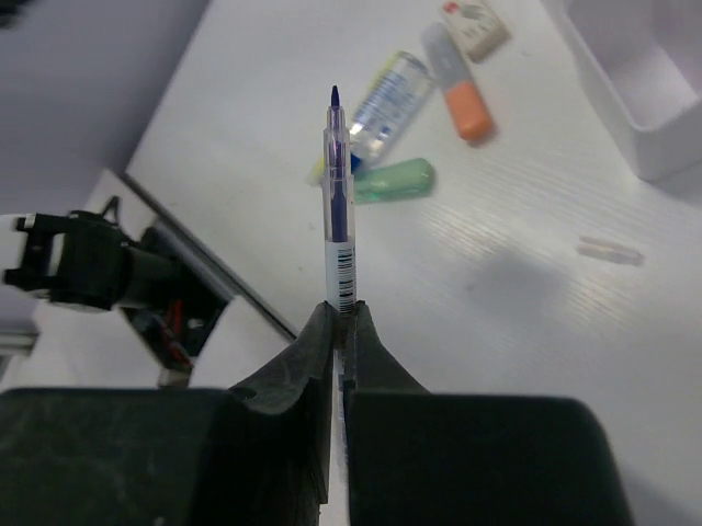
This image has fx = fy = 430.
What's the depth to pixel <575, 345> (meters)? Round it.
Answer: About 0.25 m
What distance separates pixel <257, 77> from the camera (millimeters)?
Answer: About 503 mm
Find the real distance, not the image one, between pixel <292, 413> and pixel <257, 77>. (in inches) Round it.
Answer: About 20 in
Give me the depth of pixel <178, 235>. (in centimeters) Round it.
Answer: About 51 cm
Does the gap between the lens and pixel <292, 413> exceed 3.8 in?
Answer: No
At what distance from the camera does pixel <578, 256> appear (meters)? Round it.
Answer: About 0.26 m
